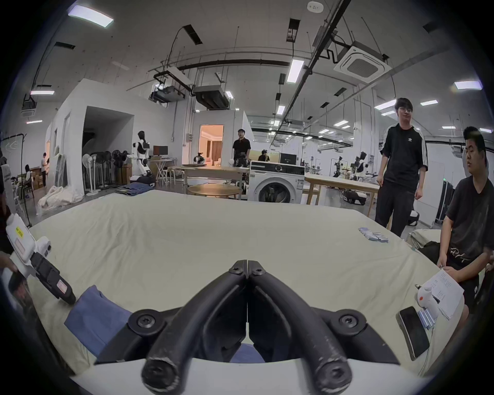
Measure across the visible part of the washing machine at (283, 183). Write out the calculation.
Real size ~ 58.2 cm
Edges: (249, 180), (303, 185)
Size in pixels = sqrt((303 - 249)**2 + (185 - 180)**2) = 54 px
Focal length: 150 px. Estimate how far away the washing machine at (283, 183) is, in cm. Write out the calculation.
Distance = focal length * real size / size in pixels = 150 * 58.2 / 54 = 161.7 cm
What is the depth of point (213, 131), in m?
6.36
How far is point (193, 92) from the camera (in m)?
4.27
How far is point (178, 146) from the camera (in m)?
5.57
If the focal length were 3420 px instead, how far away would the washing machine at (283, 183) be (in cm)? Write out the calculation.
Distance = focal length * real size / size in pixels = 3420 * 58.2 / 54 = 3686.0 cm
